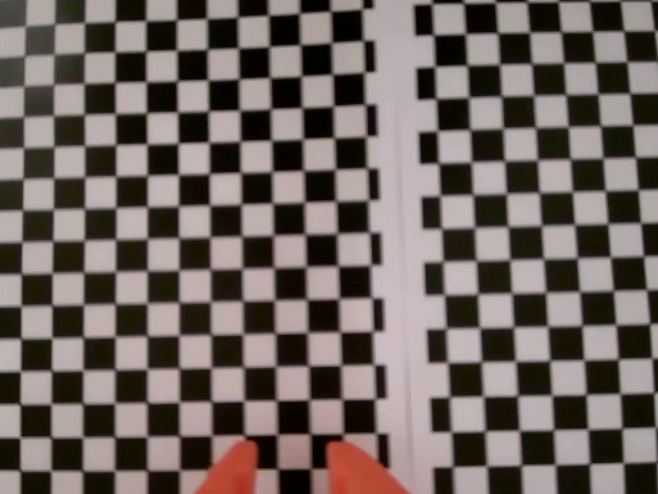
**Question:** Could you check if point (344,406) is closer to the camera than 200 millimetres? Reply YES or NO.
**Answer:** YES

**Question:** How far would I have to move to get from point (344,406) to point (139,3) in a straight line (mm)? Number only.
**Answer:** 105

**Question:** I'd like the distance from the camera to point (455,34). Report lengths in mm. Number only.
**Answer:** 104

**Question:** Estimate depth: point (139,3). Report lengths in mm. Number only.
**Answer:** 102

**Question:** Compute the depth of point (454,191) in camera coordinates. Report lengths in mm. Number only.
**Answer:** 103

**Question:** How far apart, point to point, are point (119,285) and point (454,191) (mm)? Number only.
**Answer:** 80

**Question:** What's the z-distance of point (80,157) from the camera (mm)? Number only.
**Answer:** 101

